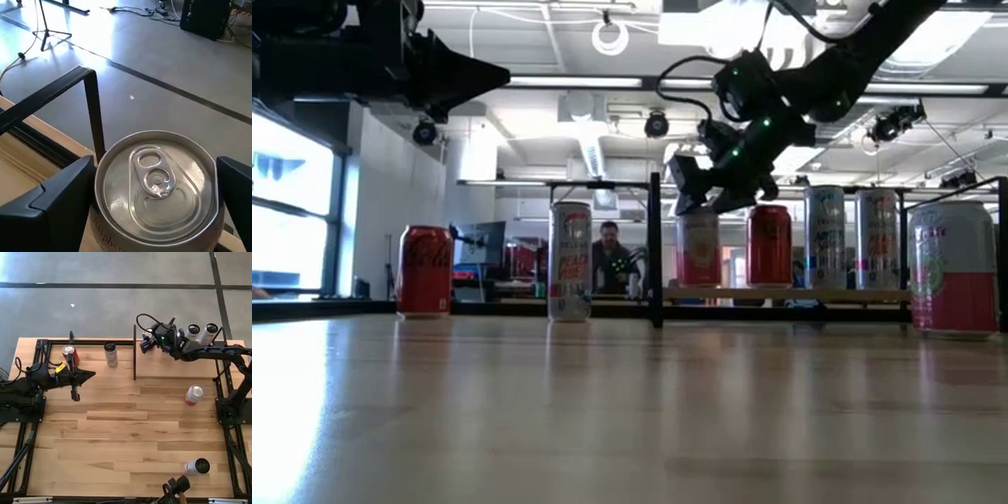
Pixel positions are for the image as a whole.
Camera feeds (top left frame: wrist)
How far the fingers are from the upright pink aluminium can @ <154, 187> (centimetres)? Round it. Leave out the unit.

2

